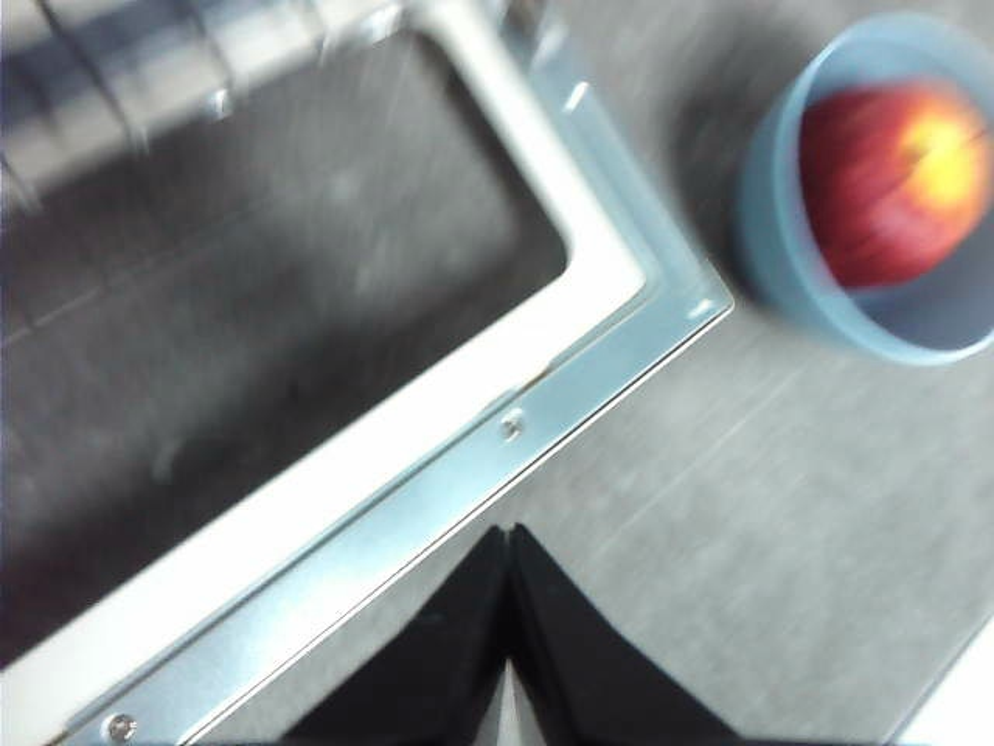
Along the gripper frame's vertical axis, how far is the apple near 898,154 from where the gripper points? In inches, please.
2.2 inches up
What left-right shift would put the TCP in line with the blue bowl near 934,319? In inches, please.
6.4 inches to the right
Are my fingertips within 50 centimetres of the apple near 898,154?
Yes
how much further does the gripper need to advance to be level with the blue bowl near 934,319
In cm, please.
Approximately 15.8 centimetres
